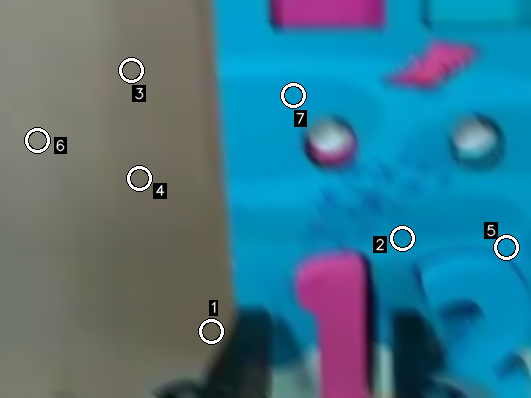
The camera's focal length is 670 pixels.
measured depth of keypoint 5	16cm.
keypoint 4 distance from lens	17cm.
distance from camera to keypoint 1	19cm.
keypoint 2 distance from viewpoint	16cm.
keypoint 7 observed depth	16cm.
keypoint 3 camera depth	16cm.
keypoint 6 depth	17cm.
